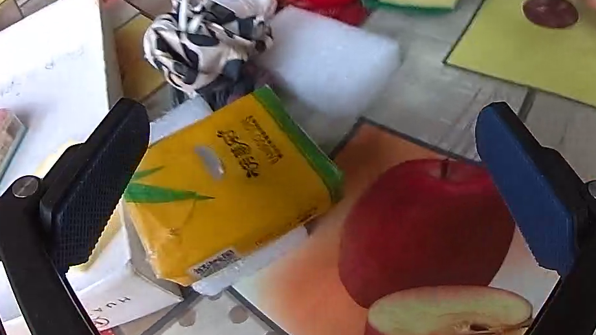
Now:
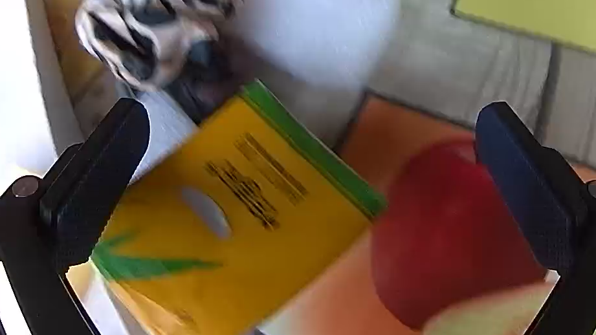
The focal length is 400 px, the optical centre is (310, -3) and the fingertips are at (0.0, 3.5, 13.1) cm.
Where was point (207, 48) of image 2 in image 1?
[238, 67]
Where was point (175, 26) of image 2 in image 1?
[216, 48]
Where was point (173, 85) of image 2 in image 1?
[208, 90]
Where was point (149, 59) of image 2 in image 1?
[194, 69]
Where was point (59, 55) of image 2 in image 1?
[122, 76]
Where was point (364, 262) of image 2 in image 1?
[334, 244]
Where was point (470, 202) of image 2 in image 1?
[430, 208]
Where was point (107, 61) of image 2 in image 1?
[163, 67]
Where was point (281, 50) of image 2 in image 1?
[297, 81]
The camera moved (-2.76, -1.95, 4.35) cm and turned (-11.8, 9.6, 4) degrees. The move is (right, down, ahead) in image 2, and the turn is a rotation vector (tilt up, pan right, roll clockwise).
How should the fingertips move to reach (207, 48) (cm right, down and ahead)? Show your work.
Match in image 1: (238, 67)
Lens distortion: small
Without the rotation = (238, 67) rotated by (11.8, -9.6, -4) degrees = (170, -8)
Parallax in y = -8 − 48 = -56 px
Pixels from centre = -8 − (-3) = -5 px
Depth = (focal length × move down − pixels from centre × move ahead) / parallax = (400 × (-1.95) − (-5) × 4.35) / (-56) = (-780 − (-21.75)) / (-56) = -758.25 / (-56) = 13.5 cm
Right of the camera = (x − centre x) × depth / focal length = (207 − 310) × 13.5 / 400 = -3.5 cm
Down from the camera = (y − centre y) × depth / focal length = (48 − (-3)) × 13.5 / 400 = 1.7 cm
From the fingertips = (right, down, depth) − fingertips = (-3.5, 1.7, 13.5) − (0.0, 3.5, 13.1) = (-3.5, -1.8, 0.4) cm
Is that point where the fingertips would close? maybe
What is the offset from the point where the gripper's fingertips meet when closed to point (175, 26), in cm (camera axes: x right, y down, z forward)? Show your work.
Match in image 1: (216, 48)
Lens distortion: small
Without the rotation = (216, 48) rotated by (11.8, -9.6, -4) degrees = (144, -25)
Parallax in y = -25 − 26 = -51 px
Pixels from centre = -25 − (-3) = -22 px
Depth = (focal length × move down − pixels from centre × move ahead) / parallax = (400 × (-1.95) − (-22) × 4.35) / (-51) = (-780 − (-95.7)) / (-51) = -684.3 / (-51) = 13.4 cm
Right of the camera ≈ -4.7 cm
Down from the camera ≈ 1.0 cm
From the fingertips = (right, down, depth) − fingertips = (-4.7, 1.0, 13.4) − (0.0, 3.5, 13.1) = (-4.7, -2.5, 0.3) cm
Is that point where the fingertips would close? no
